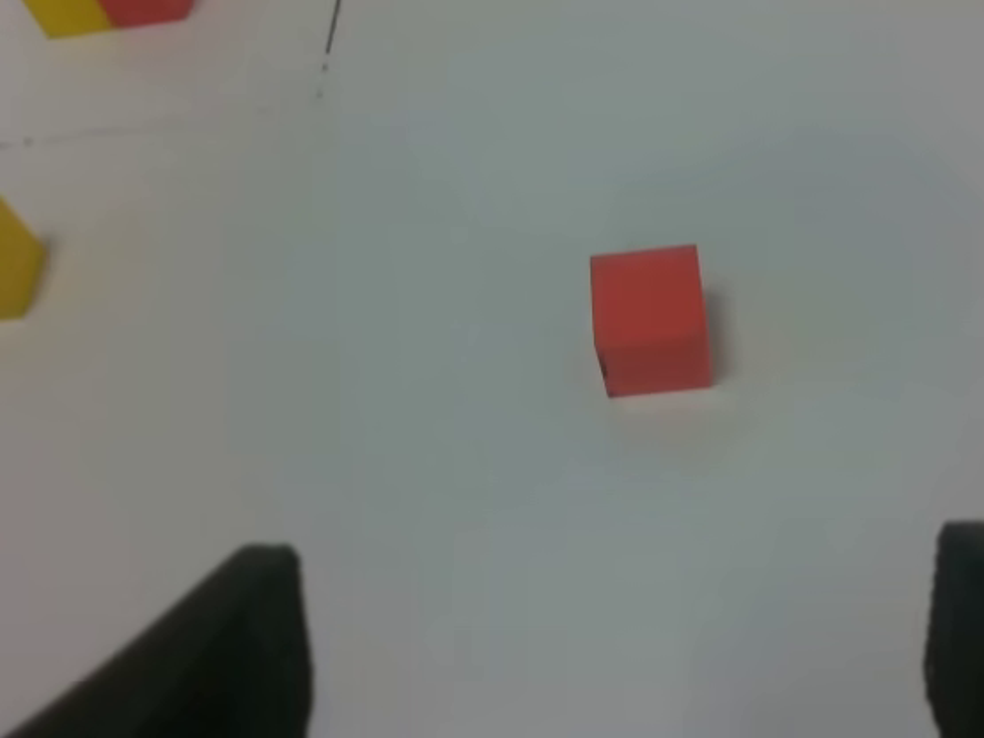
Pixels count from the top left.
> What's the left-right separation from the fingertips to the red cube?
Right: 3.1 centimeters
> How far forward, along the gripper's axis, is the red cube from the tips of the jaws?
23.4 centimeters
